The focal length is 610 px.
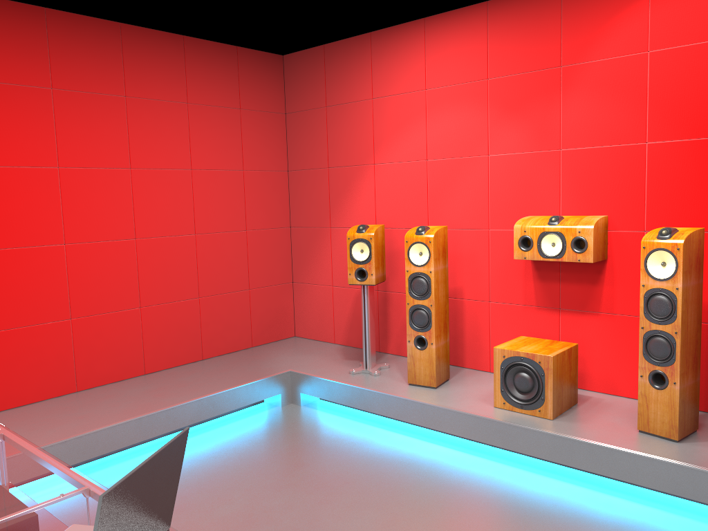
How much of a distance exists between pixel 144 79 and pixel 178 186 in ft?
2.60

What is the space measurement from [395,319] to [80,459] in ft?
7.92

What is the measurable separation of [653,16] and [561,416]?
2261mm

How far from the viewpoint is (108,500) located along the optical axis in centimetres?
113

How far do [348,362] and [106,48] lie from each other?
2.81 metres

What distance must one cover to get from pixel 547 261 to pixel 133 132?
117 inches

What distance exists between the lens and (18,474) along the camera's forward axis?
6.11ft

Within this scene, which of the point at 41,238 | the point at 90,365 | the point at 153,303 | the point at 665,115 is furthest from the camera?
the point at 153,303

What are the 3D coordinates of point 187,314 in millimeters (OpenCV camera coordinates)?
(-1289, 383, 4754)

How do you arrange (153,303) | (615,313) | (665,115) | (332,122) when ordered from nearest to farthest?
(665,115) < (615,313) < (153,303) < (332,122)

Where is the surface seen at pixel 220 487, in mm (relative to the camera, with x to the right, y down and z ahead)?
(-706, 1169, 3235)

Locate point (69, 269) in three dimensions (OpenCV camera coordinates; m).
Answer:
(-1.88, 0.03, 4.06)

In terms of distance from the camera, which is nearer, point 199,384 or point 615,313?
point 615,313

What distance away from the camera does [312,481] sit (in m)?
3.27

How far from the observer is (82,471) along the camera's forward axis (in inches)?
137

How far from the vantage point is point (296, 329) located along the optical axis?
220 inches

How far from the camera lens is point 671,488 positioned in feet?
9.21

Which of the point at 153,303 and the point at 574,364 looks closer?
the point at 574,364

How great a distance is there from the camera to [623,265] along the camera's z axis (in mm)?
3610

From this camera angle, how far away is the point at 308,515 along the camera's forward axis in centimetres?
292

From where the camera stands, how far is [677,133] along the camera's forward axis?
3.35m

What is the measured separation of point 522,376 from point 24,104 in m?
3.42

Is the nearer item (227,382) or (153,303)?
(227,382)
